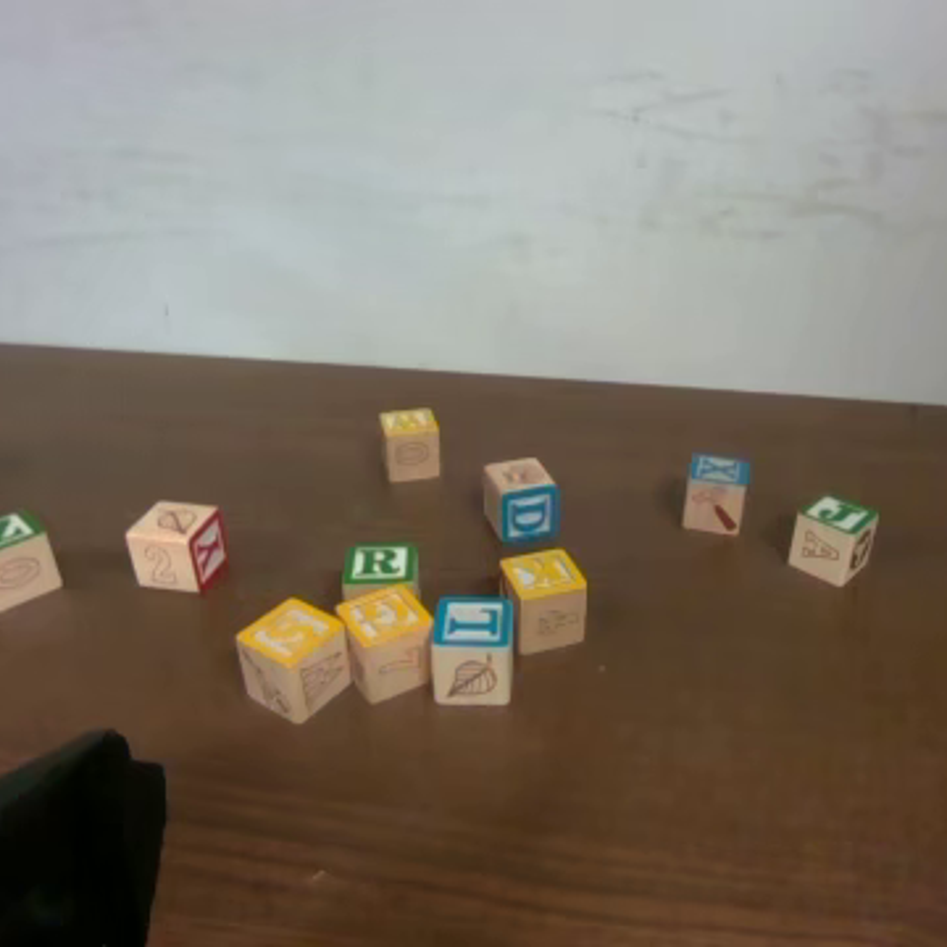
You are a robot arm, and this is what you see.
Q: Select right or left: which side of the blue-faced cube at pixel (474,619) is the yellow block at pixel (293,630) on in the image?
A. left
B. right
A: A
Q: Quick check: if the gripper pushes 40 centimetres straight ahead, do the fingertips go beyond the blue-faced cube at pixel (474,619)?
A. No
B. Yes
A: B
